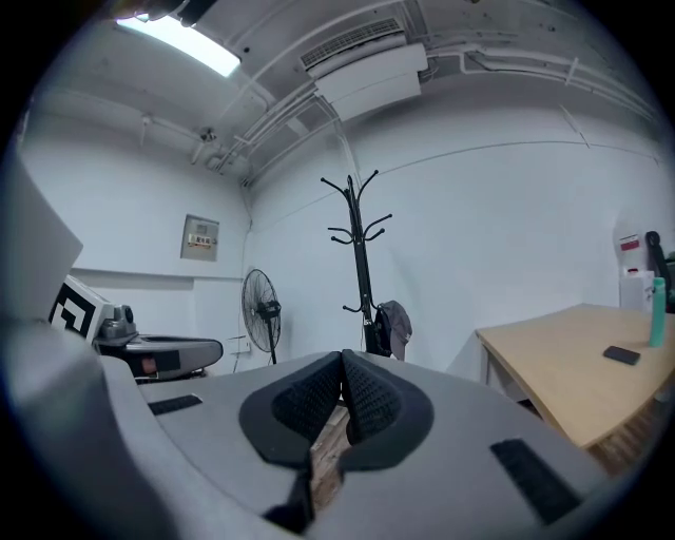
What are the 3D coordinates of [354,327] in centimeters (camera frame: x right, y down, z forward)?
(17.2, 50.0, 144.7)

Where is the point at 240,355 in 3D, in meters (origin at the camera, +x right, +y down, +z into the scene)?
(-1.439, 1.242, 2.067)

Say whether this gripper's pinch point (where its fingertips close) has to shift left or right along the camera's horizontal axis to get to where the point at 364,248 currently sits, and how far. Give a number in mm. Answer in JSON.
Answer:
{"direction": "right", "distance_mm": 150}

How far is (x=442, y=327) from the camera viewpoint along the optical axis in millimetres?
1059

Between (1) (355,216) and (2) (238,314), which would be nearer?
(1) (355,216)

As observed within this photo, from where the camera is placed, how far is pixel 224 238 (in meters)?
2.206

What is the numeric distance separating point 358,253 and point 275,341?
4.563ft

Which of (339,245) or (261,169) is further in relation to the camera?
(261,169)

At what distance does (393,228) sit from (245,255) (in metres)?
2.335

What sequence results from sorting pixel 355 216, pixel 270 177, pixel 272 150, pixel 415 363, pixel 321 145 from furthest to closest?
1. pixel 270 177
2. pixel 272 150
3. pixel 321 145
4. pixel 415 363
5. pixel 355 216

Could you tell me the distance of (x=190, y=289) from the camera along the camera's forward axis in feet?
5.674

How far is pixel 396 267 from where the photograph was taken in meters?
1.287

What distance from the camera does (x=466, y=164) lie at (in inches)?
39.05

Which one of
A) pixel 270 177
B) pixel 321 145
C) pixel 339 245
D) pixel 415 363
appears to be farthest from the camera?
pixel 270 177

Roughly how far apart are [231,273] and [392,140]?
278.1cm

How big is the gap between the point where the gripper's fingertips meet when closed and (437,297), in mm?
1267

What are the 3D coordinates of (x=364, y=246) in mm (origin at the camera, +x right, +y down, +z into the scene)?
(143, -140, 807)

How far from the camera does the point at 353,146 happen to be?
1.599 meters

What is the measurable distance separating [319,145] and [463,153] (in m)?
1.778

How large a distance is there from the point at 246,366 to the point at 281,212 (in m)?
2.375

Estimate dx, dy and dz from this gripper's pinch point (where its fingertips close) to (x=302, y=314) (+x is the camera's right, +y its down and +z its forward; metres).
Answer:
(-0.382, 0.415, 1.672)

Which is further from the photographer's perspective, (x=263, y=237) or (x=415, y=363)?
(x=263, y=237)

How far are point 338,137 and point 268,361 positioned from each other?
10.483 ft

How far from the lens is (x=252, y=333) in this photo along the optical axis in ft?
5.154

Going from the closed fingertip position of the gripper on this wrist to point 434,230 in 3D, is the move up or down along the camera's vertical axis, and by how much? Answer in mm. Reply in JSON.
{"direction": "up", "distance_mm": 399}

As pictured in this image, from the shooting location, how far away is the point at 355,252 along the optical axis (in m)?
0.806

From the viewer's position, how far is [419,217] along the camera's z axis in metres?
1.210
